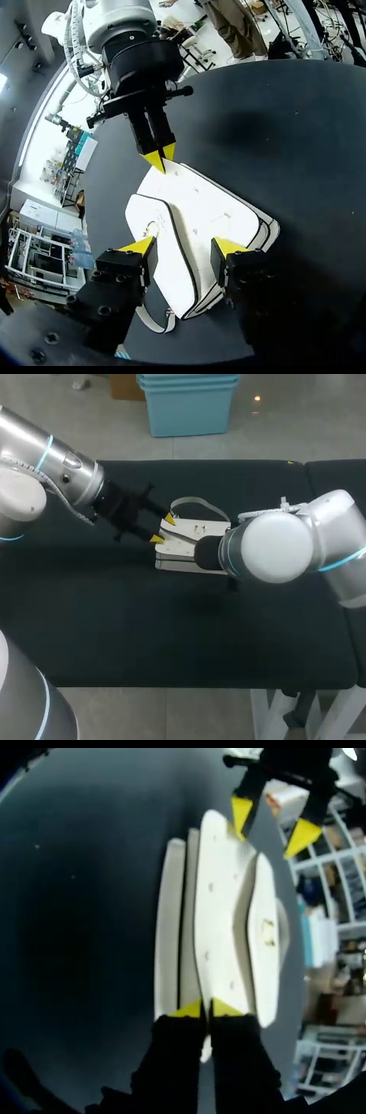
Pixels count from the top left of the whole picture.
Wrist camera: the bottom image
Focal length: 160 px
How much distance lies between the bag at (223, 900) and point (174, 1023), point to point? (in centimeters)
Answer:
9.2 centimeters
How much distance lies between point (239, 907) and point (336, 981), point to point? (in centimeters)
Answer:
442.6 centimeters
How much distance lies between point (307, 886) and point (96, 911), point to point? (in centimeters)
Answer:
317.5 centimeters
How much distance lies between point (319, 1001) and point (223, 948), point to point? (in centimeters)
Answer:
486.0 centimeters
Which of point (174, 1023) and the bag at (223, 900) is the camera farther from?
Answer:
The bag at (223, 900).
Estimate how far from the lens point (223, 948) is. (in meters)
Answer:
Depth: 0.115 meters.
